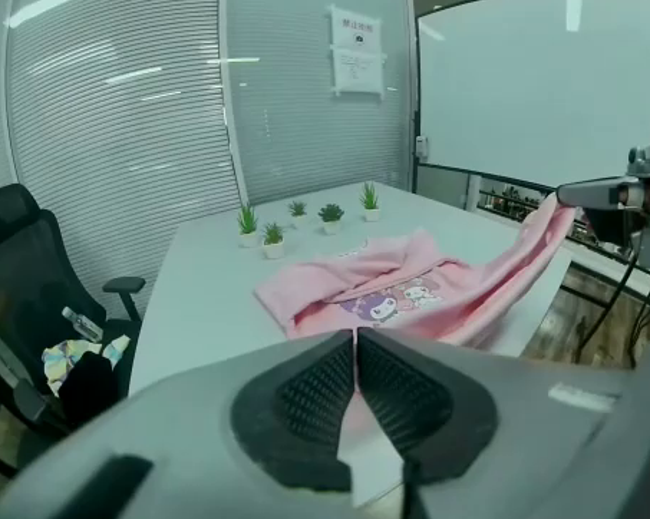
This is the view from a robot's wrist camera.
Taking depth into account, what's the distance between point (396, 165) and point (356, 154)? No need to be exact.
34 cm
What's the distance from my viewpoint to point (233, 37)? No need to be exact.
61 cm
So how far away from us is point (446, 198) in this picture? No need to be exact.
179 cm
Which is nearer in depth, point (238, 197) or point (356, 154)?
point (238, 197)
